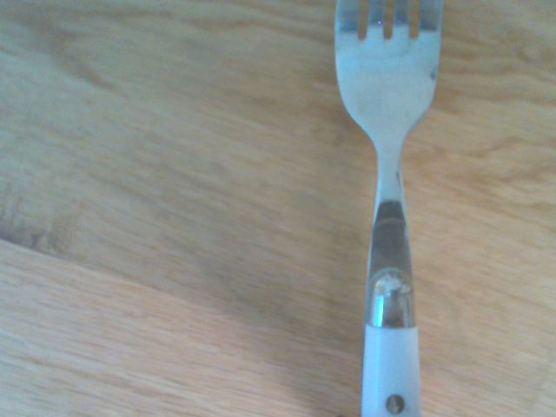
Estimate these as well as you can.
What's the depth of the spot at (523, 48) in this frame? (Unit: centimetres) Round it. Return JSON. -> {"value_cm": 15}
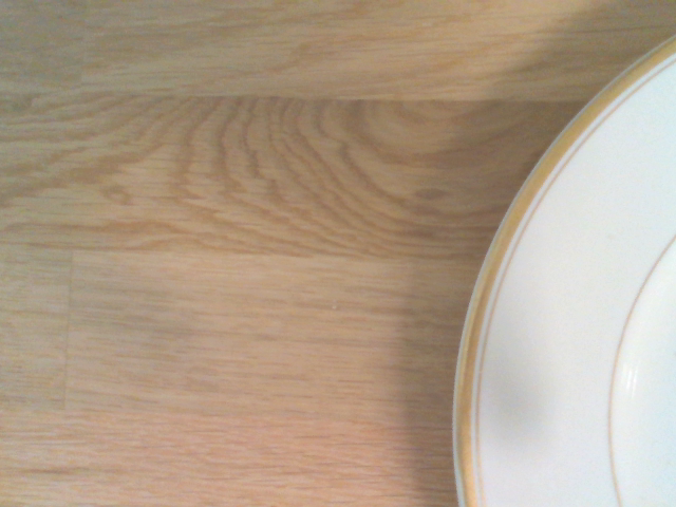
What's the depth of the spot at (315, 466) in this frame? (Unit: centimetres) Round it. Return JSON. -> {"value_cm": 20}
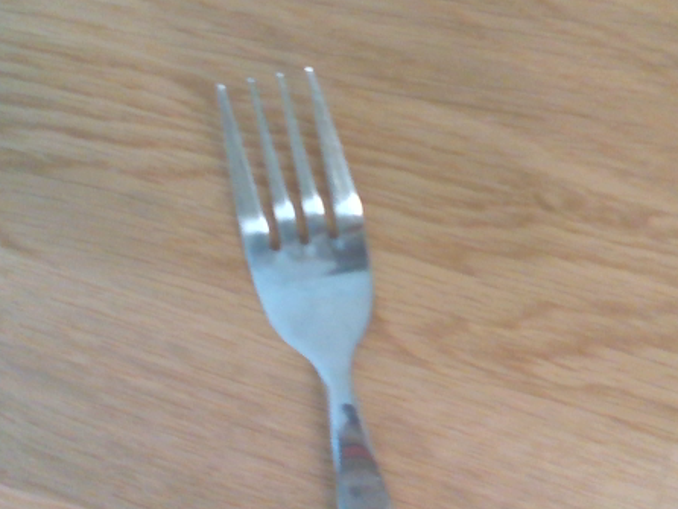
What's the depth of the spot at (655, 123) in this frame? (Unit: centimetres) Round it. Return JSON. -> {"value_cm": 21}
